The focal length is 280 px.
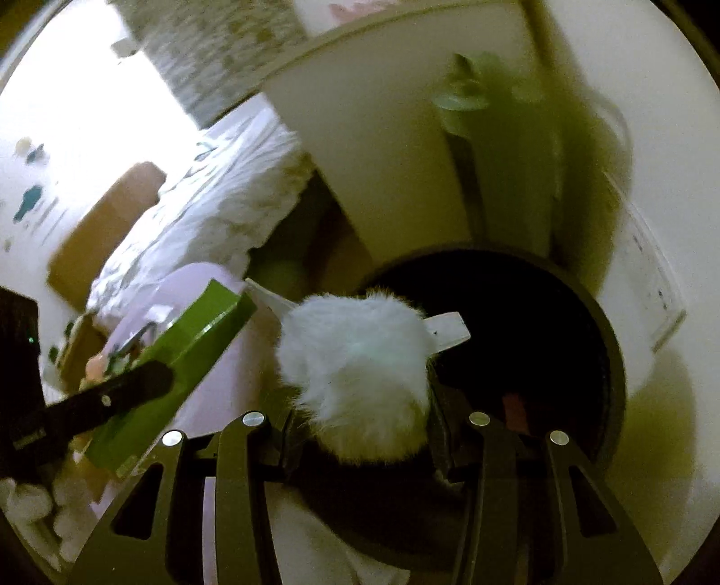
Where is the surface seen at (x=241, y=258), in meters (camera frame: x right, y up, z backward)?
(-0.336, 0.115, -0.718)

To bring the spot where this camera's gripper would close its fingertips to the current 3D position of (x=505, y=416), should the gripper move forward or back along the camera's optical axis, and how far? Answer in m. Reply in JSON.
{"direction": "forward", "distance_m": 0.228}

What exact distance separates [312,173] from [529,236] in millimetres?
858

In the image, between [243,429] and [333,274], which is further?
[333,274]

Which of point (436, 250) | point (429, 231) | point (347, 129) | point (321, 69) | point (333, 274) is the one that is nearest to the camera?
point (436, 250)

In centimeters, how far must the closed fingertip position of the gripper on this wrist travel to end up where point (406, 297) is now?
17.8

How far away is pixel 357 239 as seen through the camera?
1.105 metres

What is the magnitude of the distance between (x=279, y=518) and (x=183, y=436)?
0.148 m

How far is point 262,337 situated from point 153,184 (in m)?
2.905

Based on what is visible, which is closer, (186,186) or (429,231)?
(429,231)

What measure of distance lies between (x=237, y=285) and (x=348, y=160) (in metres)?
0.463

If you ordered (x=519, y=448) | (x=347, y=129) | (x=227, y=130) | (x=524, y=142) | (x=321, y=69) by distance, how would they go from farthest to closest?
(x=227, y=130)
(x=347, y=129)
(x=321, y=69)
(x=524, y=142)
(x=519, y=448)

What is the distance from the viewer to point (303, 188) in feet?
3.147

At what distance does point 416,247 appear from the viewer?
80.4 centimetres

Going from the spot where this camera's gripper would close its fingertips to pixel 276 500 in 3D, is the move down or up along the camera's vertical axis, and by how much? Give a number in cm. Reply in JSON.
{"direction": "down", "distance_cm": 11.0}

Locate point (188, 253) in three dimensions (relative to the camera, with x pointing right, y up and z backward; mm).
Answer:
(-451, 121, -614)

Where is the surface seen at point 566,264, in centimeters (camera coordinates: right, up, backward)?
(51.6, 9.0, -56.2)

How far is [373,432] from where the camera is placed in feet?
0.275

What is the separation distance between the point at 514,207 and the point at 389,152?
1.017ft

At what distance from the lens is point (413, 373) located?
0.306ft

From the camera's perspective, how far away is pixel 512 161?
0.328m

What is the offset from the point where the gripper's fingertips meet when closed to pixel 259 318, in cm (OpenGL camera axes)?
(-10.2, 1.8, -13.3)

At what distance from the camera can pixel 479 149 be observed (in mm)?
326

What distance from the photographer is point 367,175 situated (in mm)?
630

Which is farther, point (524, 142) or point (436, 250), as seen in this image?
point (524, 142)

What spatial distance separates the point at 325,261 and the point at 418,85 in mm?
777

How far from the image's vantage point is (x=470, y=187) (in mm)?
418
